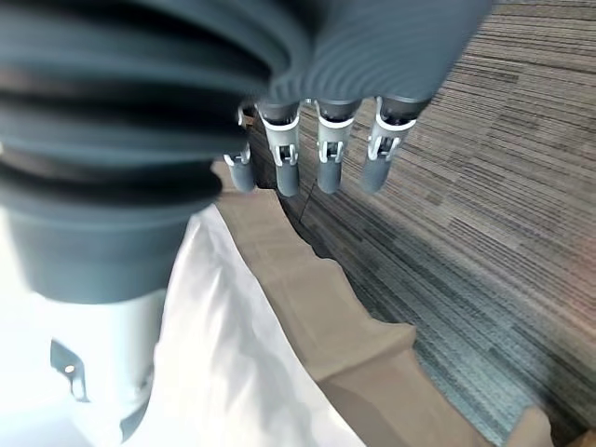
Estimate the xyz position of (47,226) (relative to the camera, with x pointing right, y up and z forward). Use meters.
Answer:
(-0.048, 0.002, 0.061)

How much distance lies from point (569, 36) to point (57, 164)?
65.0cm

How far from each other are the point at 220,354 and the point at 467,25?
34.1 centimetres

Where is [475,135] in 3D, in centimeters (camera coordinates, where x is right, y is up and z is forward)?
(34.1, 18.2, 52.8)

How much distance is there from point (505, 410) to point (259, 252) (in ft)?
1.59

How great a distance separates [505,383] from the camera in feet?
1.61

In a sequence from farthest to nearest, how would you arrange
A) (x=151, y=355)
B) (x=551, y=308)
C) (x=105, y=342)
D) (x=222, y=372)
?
(x=551, y=308) > (x=222, y=372) > (x=151, y=355) > (x=105, y=342)

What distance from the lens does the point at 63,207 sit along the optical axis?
0.06 m

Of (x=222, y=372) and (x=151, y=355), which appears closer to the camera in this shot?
(x=151, y=355)

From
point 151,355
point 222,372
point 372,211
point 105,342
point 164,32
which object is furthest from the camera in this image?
point 372,211

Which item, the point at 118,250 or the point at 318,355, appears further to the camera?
the point at 318,355

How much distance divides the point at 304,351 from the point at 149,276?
336 millimetres

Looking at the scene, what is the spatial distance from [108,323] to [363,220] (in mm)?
704

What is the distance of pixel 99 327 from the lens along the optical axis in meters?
0.08

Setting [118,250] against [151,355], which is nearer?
[118,250]

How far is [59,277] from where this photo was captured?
0.224 ft

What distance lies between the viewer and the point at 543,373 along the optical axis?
1.475 ft

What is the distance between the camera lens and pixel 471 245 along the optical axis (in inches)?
21.00

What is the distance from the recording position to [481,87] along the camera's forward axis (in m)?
0.52

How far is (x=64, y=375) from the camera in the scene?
10.2 centimetres

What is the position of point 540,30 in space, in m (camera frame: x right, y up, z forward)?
(0.397, 0.320, 0.448)

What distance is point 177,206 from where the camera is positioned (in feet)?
0.21

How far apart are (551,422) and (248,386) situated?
474 mm
